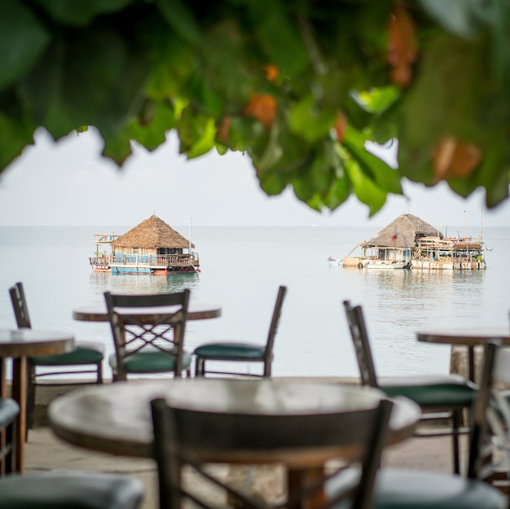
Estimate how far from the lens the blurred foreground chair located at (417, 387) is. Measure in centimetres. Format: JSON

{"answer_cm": 488.2}

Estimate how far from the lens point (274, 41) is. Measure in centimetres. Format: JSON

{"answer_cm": 415.1}

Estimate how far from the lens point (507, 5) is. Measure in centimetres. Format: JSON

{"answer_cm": 413.5}

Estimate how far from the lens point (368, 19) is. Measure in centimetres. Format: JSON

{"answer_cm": 415.6}

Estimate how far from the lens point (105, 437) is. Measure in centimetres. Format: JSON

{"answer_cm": 440.5}

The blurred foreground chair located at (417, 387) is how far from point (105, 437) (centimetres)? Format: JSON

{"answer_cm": 137.2}

